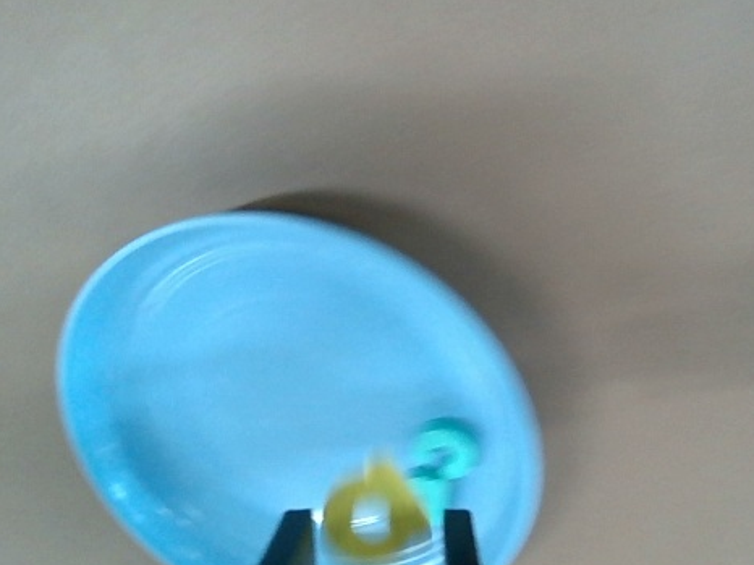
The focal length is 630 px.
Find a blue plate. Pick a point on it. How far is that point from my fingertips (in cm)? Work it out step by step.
Where the fingertips would meet: at (378, 545), depth: about 16.4 cm
Blue plate: at (253, 353), depth: about 25.5 cm
Forward = object depth - fingertip depth = 25.5 - 16.4 = 9.1 cm
Right of the fingertips: about -5.6 cm
Down from the fingertips: about -4.4 cm
Total distance = sqrt(forward^2 + right^2 + down^2) = sqrt(9.1^2 + (-5.6)^2 + (-4.4)^2) = 11.6 cm
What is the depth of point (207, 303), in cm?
24.7
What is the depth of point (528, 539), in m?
0.274
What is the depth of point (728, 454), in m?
0.237
